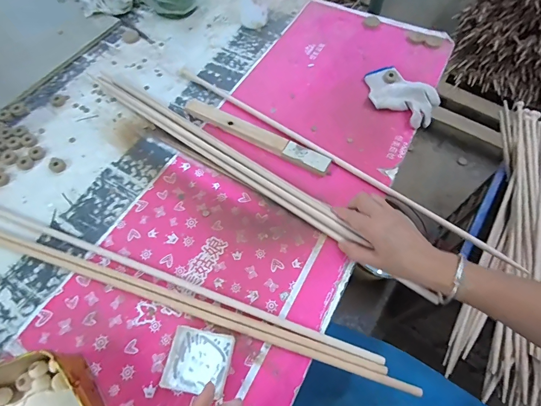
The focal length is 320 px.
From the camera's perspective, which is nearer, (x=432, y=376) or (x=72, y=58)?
(x=432, y=376)

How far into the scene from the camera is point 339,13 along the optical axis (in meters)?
0.774

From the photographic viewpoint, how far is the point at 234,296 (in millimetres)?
452

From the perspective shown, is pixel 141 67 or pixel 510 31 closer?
pixel 141 67

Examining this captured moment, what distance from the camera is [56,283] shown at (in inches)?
18.13

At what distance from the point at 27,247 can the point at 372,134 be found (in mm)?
595

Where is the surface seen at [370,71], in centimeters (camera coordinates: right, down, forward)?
(20.9, -27.5, 67.9)

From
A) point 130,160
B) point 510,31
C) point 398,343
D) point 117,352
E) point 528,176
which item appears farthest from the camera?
point 510,31

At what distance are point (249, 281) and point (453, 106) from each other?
4.462 feet

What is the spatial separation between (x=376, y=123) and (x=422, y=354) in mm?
755

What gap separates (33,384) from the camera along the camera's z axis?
1.242 feet

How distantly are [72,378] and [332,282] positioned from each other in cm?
33.1

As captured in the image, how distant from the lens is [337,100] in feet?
2.095

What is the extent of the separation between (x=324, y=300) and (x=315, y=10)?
681 millimetres

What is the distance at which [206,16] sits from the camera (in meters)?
0.773

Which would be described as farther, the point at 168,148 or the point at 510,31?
the point at 510,31

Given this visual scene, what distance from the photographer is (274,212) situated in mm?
515

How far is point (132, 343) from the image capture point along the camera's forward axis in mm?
422

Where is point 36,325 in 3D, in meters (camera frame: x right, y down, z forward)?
(-0.311, 0.163, 0.431)

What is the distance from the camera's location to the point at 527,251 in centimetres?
69.2

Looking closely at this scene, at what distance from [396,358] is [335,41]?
642 mm

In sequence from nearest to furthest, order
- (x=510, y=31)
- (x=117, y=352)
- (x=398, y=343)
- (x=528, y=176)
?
(x=117, y=352) → (x=528, y=176) → (x=398, y=343) → (x=510, y=31)

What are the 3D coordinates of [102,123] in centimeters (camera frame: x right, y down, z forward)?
(-31.8, -14.9, 61.1)
